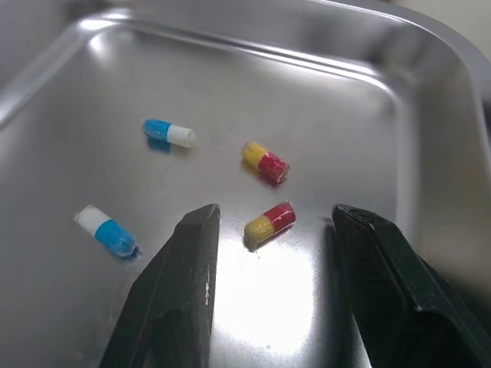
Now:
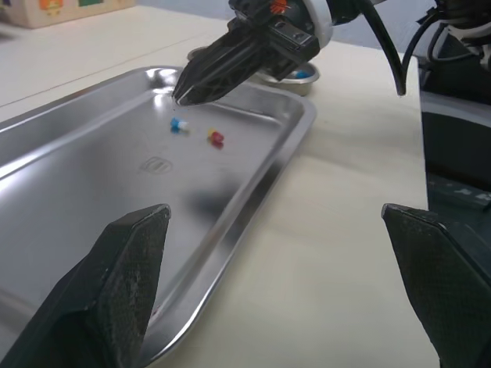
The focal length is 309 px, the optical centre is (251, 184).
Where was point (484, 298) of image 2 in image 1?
on the gripper
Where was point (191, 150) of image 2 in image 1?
[219, 225]
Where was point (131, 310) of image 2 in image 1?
on the gripper
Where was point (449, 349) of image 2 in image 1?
on the gripper
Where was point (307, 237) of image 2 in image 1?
out of view
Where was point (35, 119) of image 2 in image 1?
out of view
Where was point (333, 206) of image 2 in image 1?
out of view
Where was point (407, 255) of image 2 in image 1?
on the gripper
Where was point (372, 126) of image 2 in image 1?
out of view
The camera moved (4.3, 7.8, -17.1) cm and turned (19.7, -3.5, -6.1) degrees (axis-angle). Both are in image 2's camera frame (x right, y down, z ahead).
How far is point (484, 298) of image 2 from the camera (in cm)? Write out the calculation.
Match in image 1: it moves with the camera, so can't triangulate
Depth by eye ≈ 6.0 cm
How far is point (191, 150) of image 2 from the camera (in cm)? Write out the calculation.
Match in image 1: (219, 225)
Lens distortion: small
With the camera's turn undone = (219, 225) rotated by (-19.7, 3.5, 6.1) degrees = (225, 339)
Parallax in y = 339 - 150 = 189 px
Pixels from centre = 339 - 184 = 155 px
Depth = (focal length × move down - pixels from centre × move ahead) / parallax = (309 × 7.8 - 155 × (-17.1)) / 189 = (2410.2 - (-2650.5)) / 189 = 5060.7 / 189 = 26.8 cm
